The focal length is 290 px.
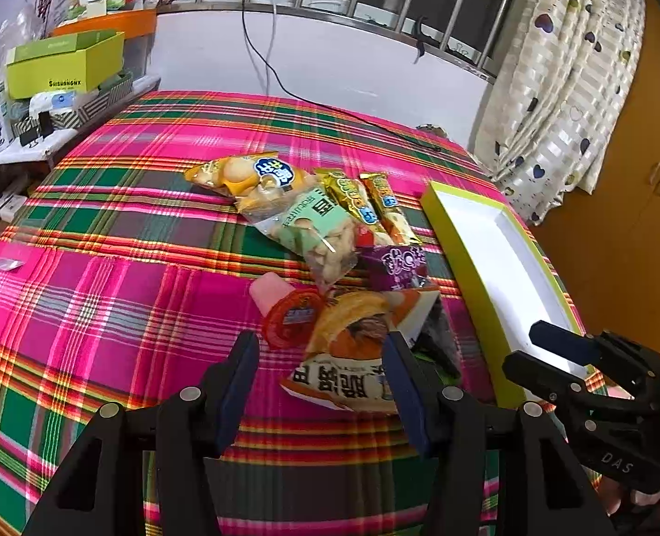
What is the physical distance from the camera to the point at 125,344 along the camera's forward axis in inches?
6.00

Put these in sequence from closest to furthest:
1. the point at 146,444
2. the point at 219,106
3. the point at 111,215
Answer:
the point at 146,444
the point at 111,215
the point at 219,106

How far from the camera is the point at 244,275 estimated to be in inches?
8.55

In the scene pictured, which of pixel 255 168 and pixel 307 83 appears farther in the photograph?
pixel 307 83

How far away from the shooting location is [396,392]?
9.4cm

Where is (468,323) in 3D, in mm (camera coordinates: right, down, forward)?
(131, 52, 244)

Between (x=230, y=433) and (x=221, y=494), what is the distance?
94 mm

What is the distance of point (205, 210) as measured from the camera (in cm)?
25.2

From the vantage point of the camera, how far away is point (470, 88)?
0.683 m

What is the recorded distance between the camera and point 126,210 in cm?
22.5

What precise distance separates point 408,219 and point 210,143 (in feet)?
0.911

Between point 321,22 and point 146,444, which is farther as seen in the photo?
point 321,22

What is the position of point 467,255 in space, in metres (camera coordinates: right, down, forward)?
(0.135, -0.012, 0.258)

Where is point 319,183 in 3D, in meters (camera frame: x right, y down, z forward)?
(-0.010, -0.081, 0.266)

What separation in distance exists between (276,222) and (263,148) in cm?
20.0

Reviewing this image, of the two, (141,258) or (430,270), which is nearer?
(141,258)

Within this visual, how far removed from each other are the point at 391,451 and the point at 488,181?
56.2cm

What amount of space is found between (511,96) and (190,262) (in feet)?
2.963

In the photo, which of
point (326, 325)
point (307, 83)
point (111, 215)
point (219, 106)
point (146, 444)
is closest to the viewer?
point (146, 444)

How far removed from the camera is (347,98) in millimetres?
720

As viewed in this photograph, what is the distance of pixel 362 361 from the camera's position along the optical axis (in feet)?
0.454

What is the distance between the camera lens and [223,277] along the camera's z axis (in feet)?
0.689

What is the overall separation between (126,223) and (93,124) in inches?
15.40
